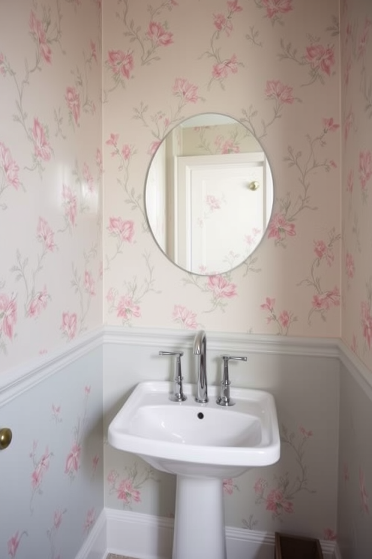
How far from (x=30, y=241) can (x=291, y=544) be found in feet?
4.61

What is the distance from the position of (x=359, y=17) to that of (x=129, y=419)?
4.54ft

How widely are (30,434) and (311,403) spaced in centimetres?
96

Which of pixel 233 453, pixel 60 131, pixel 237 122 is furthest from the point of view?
pixel 237 122

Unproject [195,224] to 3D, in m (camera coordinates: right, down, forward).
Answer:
(0.04, -0.21, 1.37)

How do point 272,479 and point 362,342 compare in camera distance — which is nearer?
point 362,342

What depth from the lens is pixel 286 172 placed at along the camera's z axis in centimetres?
130

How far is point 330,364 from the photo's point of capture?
1.29m

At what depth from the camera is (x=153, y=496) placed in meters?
1.45

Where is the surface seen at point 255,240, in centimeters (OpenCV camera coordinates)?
(26, -15, 132)

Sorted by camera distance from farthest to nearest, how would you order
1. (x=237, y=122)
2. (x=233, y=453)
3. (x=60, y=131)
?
(x=237, y=122) → (x=60, y=131) → (x=233, y=453)

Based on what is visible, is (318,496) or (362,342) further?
(318,496)

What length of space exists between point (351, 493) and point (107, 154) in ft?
4.88

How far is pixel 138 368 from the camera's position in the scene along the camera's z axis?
1438mm

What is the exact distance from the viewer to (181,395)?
1313mm

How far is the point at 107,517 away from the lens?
58.5 inches

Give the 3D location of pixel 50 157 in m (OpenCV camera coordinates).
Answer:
(-0.41, -0.37, 1.06)

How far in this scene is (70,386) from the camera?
1.20 metres

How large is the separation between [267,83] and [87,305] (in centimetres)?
106

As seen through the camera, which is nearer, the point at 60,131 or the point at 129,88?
the point at 60,131

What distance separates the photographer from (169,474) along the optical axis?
143 centimetres

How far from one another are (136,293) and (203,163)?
0.57 metres

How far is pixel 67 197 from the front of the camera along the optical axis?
3.84ft
